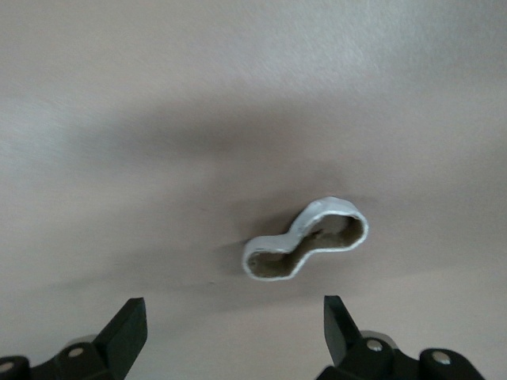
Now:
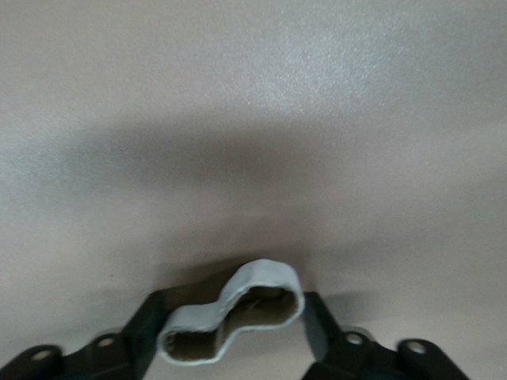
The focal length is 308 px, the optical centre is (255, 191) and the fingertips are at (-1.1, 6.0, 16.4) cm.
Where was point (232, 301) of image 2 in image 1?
[308, 227]
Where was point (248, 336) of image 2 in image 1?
[318, 258]
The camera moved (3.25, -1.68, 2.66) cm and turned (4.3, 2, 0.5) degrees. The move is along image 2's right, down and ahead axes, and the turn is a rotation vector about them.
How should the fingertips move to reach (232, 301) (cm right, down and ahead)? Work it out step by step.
In image 1: (308, 227)
Lens distortion: small
Corrected for the turn = (308, 227) rotated by (-4.3, -2, -0.5) degrees = (298, 250)
Shift in x = 298 - 232 = 66 px
Pixels from centre = 298 - 255 = 43 px
Depth = (focal length * move right - pixels from centre * move ahead) / shift = (308 * 3.25 - 43 * 2.66) / 66 = (1001 - 114.38) / 66 = 886.62 / 66 = 13.4 cm
Right of the camera = (x - centre x) * depth / focal length = (232 - 255) * 13.4 / 308 = -1.0 cm
Down from the camera = (y - centre y) * depth / focal length = (301 - 191) * 13.4 / 308 = 4.8 cm
From the fingertips = (right, down, depth) - fingertips = (-1.0, 4.8, 13.4) - (-1.1, 6.0, 16.4) = (0.1, -1.2, -3.0) cm
Is that point where the fingertips would close? maybe
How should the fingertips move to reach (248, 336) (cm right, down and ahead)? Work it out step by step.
In image 1: (318, 258)
Lens distortion: small
Corrected for the turn = (318, 258) rotated by (-4.3, -2, -0.5) degrees = (309, 282)
Shift in x = 309 - 248 = 61 px
Pixels from centre = 309 - 255 = 54 px
Depth = (focal length * move right - pixels from centre * move ahead) / shift = (308 * 3.25 - 54 * 2.66) / 61 = (1001 - 143.64) / 61 = 857.36 / 61 = 14.1 cm
Right of the camera = (x - centre x) * depth / focal length = (248 - 255) * 14.1 / 308 = -0.3 cm
Down from the camera = (y - centre y) * depth / focal length = (336 - 191) * 14.1 / 308 = 6.6 cm
From the fingertips = (right, down, depth) - fingertips = (-0.3, 6.6, 14.1) - (-1.1, 6.0, 16.4) = (0.8, 0.6, -2.3) cm
Is that point where the fingertips would close? yes
